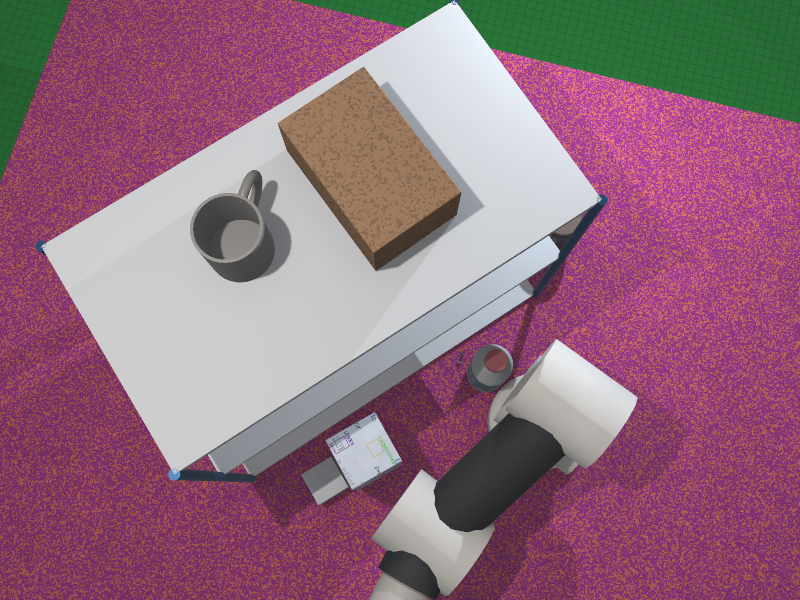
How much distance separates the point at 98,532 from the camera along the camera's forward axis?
4.048 ft

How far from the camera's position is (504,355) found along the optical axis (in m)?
1.148

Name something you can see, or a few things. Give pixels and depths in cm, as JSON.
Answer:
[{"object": "mug", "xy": [234, 232], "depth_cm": 86.5}]

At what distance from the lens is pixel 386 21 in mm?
2068

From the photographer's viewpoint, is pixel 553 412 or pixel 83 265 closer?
pixel 83 265

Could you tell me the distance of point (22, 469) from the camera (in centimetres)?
125.3

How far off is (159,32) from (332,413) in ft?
2.260

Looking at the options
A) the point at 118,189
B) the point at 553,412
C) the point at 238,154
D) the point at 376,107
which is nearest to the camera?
the point at 376,107

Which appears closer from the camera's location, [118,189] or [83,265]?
[83,265]

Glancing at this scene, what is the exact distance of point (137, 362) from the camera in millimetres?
841

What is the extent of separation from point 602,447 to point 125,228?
571 mm

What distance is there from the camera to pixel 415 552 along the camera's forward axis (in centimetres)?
103.0

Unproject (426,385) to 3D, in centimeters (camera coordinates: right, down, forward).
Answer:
(4.0, 12.8, 127.9)

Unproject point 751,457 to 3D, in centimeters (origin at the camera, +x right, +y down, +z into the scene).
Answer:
(51.6, 23.1, 125.6)

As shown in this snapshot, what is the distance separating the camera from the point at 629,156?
135.6cm

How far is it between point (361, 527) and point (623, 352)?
0.468m

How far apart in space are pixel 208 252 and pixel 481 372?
0.466 m

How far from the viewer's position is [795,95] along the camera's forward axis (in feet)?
6.650
